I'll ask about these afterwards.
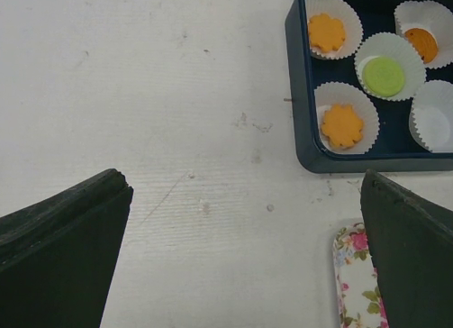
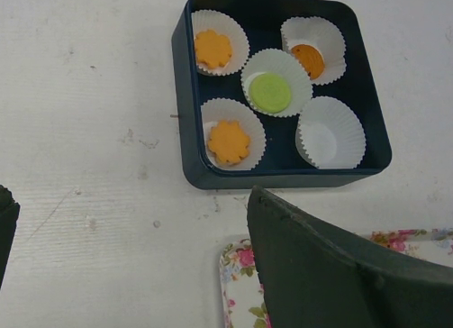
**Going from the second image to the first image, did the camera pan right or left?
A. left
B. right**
A

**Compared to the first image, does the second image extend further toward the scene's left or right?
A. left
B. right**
B

